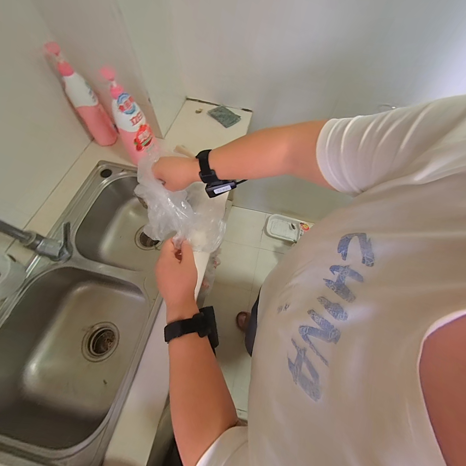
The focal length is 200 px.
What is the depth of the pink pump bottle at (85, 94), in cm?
63.9
